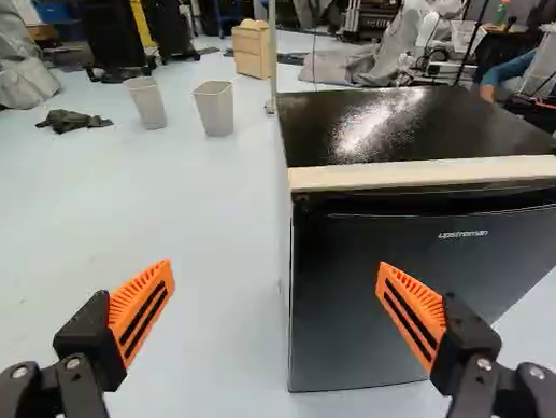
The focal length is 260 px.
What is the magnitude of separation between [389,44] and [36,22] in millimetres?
5624

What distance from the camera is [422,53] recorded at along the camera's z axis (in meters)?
2.12

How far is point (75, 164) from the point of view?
201.4 cm

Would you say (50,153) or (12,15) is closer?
(50,153)

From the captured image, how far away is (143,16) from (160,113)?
330.7 cm

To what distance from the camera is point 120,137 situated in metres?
2.35

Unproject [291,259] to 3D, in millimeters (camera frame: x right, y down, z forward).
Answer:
(21, 77, 389)

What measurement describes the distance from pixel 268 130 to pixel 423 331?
2.34 metres

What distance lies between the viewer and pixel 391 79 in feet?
9.71

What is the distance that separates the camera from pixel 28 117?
289.9cm

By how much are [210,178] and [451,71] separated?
2.06 m

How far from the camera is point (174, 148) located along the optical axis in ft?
7.02

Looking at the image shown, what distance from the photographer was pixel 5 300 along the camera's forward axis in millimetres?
1107

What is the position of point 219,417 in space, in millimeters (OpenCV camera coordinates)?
(-177, 637, 770)

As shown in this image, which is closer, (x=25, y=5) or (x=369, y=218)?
(x=369, y=218)

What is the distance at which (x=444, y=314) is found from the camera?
12.1cm

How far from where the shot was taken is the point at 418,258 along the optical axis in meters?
0.39

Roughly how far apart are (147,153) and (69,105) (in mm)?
2078

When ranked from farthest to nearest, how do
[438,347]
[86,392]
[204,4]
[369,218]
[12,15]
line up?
[204,4], [12,15], [369,218], [438,347], [86,392]

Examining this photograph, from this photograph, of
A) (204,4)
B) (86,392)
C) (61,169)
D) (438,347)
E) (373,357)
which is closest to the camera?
(86,392)

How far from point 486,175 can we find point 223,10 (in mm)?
7563

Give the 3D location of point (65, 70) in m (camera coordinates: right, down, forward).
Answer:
(-3.871, -2.510, 4.608)

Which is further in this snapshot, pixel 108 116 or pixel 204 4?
pixel 204 4
